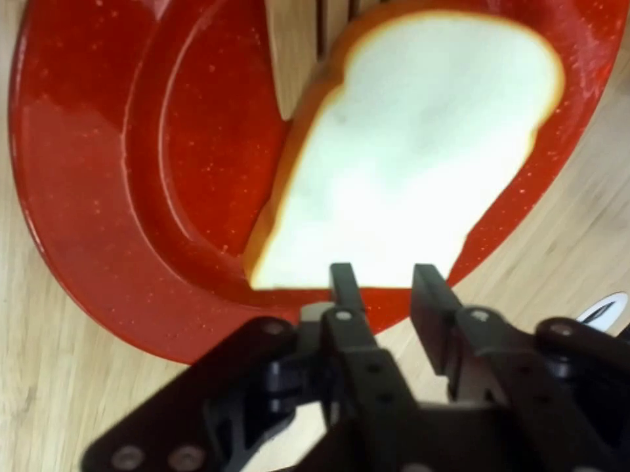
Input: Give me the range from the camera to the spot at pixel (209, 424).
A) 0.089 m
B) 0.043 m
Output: A
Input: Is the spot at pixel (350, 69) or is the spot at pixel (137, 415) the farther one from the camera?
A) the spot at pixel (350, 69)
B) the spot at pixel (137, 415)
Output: A
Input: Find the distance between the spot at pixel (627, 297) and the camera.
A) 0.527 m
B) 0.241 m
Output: A
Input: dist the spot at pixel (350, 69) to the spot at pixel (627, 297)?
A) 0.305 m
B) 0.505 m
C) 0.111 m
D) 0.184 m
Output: B
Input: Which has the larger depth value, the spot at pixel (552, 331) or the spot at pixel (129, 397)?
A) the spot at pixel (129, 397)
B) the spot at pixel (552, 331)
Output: A
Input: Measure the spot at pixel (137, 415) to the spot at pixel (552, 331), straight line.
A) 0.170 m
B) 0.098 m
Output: B
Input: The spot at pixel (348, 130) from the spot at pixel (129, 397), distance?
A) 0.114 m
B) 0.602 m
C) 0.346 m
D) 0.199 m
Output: D
